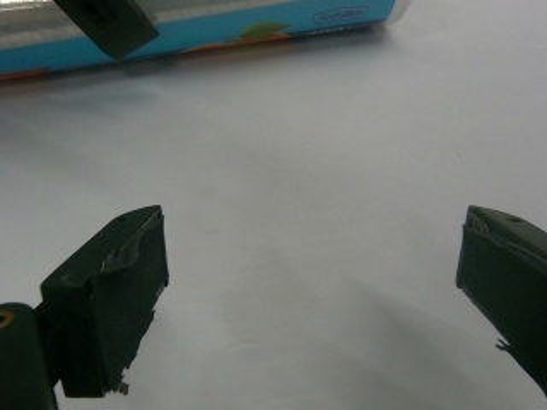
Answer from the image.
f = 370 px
If I'm looking through this camera, how far away is point <5, 193> in inches? Format: JSON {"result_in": 5.8}
Point <359, 251> and point <308, 40>: which of them is farther from the lens? Format: JSON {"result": "point <308, 40>"}
Checking: how far is point <217, 159> from point <359, 251> in inches? Format: JSON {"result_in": 2.8}
what is distance of point <305, 234> to the camera
In inches, please. Format: JSON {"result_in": 5.4}
is point <79, 386> behind point <217, 159> depth-wise
Format: JSON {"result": false}
What's the depth to point <123, 36> in inches? Format: JSON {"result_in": 6.1}
need distance point <123, 36> to point <308, 40>
In inches, please. Format: JSON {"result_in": 4.0}
What's the length of the vector from point <305, 234> to point <79, 386> in inches? Format: JSON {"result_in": 3.5}
